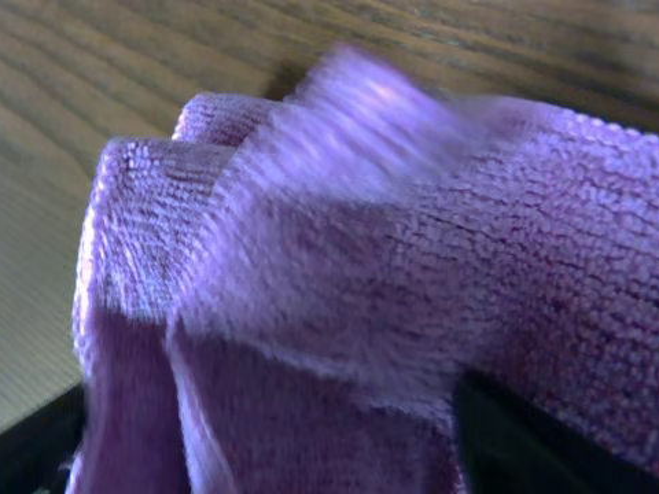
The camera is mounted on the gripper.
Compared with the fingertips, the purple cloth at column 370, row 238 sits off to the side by 19 mm to the right.
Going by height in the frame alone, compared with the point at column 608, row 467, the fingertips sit higher.
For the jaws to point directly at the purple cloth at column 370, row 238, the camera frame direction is up.
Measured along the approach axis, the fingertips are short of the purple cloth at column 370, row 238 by 14 mm.
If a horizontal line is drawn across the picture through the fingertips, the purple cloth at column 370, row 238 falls above it.
